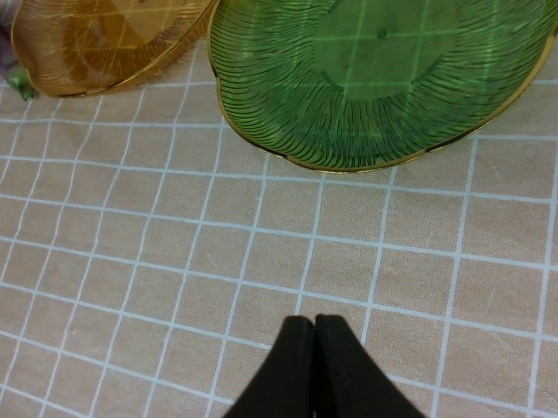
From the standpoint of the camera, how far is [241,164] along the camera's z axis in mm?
405

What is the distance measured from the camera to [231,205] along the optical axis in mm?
398

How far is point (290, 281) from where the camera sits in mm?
358

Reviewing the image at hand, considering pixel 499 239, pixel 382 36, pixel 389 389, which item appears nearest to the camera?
pixel 389 389

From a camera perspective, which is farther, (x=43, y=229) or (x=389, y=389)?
(x=43, y=229)

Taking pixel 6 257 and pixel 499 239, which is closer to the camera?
pixel 499 239

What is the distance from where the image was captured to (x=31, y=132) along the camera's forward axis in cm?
52.2

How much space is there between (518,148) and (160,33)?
0.320 meters

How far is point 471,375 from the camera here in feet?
0.953

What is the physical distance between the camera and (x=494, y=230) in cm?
31.1

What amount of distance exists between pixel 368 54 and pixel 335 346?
32.6 centimetres

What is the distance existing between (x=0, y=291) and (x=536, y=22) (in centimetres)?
47.0

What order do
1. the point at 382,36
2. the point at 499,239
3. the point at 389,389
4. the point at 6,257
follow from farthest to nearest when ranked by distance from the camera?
the point at 6,257 > the point at 382,36 > the point at 499,239 > the point at 389,389

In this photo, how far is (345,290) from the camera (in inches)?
13.33

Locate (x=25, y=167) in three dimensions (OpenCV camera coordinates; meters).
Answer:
(-0.239, -0.039, 0.510)

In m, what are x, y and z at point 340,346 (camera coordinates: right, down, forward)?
(0.012, 0.026, 0.098)

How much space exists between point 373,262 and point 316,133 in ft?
0.344

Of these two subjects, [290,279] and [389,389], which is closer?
[389,389]

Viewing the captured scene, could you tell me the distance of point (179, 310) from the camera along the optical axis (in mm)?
389

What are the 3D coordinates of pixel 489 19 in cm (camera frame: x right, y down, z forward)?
(14.1, -12.8, 35.4)

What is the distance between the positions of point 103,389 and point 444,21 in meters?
0.364

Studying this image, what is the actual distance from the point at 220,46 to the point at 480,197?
0.728 feet

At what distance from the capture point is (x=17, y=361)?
1.451ft
